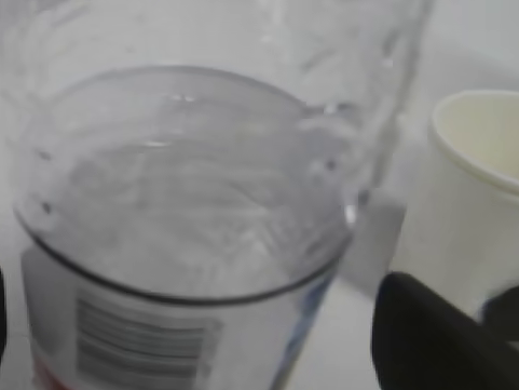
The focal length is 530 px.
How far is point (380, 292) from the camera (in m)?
0.118
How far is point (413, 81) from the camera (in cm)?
40.1
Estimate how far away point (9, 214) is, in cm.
24.7
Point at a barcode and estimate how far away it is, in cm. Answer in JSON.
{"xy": [138, 354], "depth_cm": 8.3}
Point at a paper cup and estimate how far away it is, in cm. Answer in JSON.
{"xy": [464, 241], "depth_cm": 18.8}
